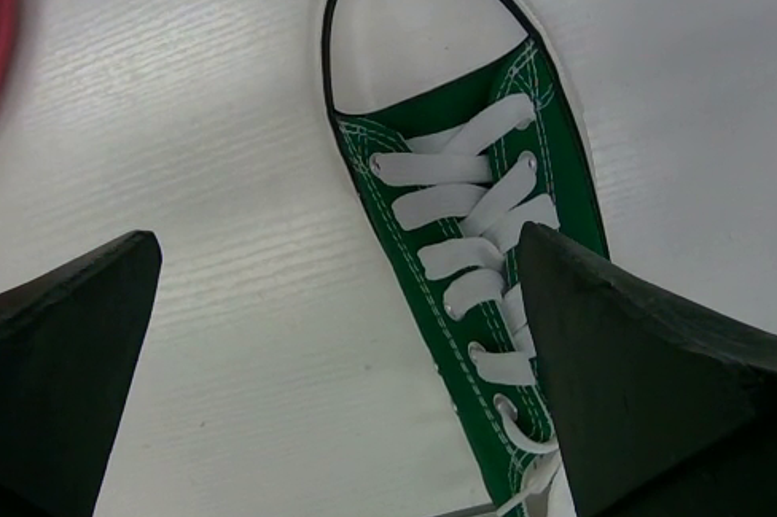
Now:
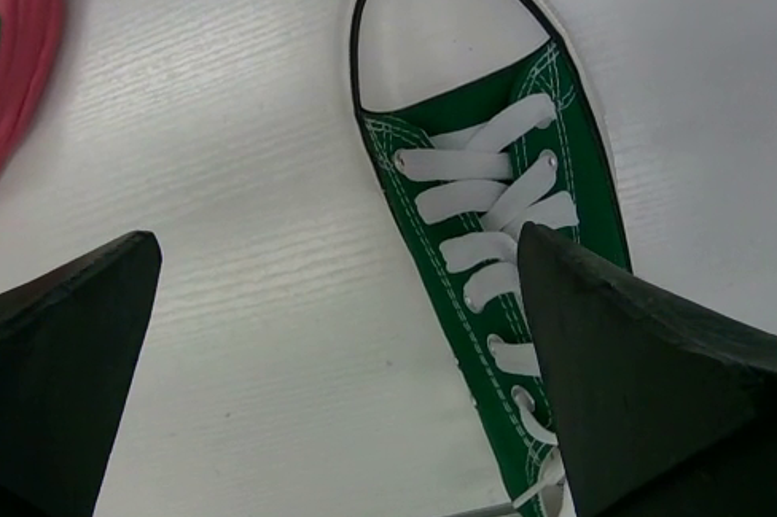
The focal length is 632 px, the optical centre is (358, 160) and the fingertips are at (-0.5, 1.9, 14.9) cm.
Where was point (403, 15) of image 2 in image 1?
[376, 12]
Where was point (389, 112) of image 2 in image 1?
[363, 114]
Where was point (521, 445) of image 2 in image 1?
[504, 452]
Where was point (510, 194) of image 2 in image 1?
[489, 198]
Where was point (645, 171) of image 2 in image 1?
[624, 168]
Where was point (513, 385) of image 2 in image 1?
[495, 393]
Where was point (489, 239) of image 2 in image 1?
[469, 245]
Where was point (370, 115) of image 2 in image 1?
[343, 117]
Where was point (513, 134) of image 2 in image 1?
[492, 136]
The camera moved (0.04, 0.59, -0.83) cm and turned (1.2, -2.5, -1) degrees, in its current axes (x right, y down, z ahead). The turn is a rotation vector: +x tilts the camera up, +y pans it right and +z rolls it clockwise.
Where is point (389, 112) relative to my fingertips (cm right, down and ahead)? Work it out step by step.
In image 1: (363, 114)
Lens distortion: small
With the camera's turn undone = (363, 114) rotated by (-1.2, 2.5, 1) degrees = (391, 128)
Disparity in y = 128 - 112 = 16 px
Pixels from centre = 128 - 160 = -32 px
Depth = (focal length · move down - pixels from centre · move ahead) / disparity = (632 · 0.59 - (-32) · (-0.83)) / 16 = (372.88 - 26.56) / 16 = 346.32 / 16 = 21.6 cm
Right of the camera = (x - centre x) · depth / focal length = (389 - 358) · 21.6 / 632 = 1.1 cm
Down from the camera = (y - centre y) · depth / focal length = (112 - 160) · 21.6 / 632 = -1.6 cm
Offset = (right, down, depth) - fingertips = (1.1, -1.6, 21.6) - (-0.5, 1.9, 14.9) = (1.6, -3.5, 6.7) cm
Between the fingers? no
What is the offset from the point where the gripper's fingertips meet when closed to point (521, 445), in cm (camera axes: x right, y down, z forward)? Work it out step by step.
In image 1: (504, 452)
Lens distortion: small
With the camera's turn undone = (504, 452) rotated by (-1.2, 2.5, 1) degrees = (530, 474)
Disparity in y = 474 - 445 = 29 px
Pixels from centre = 474 - 160 = 314 px
Depth = (focal length · move down - pixels from centre · move ahead) / disparity = (632 · 0.59 - 314 · (-0.83)) / 29 = (372.88 - (-260.62)) / 29 = 633.5 / 29 = 21.8 cm
Right of the camera = (x - centre x) · depth / focal length = (521 - 358) · 21.8 / 632 = 5.6 cm
Down from the camera = (y - centre y) · depth / focal length = (445 - 160) · 21.8 / 632 = 9.8 cm
Offset = (right, down, depth) - fingertips = (5.6, 9.8, 21.8) - (-0.5, 1.9, 14.9) = (6.1, 7.9, 6.9) cm
Between the fingers? no
